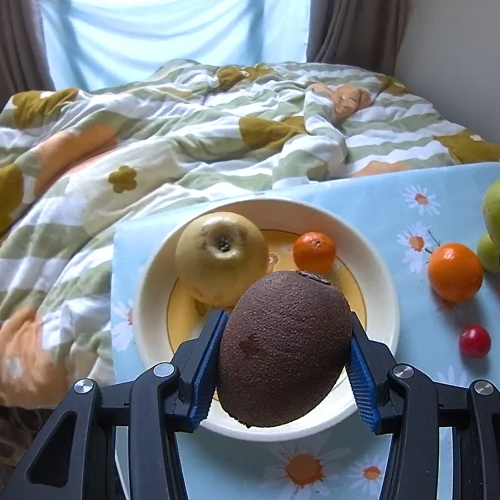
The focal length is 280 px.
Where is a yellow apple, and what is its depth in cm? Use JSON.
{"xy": [221, 252], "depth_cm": 18.7}
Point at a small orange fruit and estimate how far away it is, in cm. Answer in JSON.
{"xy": [455, 267], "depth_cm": 21.5}
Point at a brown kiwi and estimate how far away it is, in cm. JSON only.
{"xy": [285, 344], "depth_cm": 8.8}
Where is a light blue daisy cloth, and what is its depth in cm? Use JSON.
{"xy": [252, 482], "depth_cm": 14.5}
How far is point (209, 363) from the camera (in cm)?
8.6
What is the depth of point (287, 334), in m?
0.089
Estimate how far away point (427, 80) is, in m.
1.006
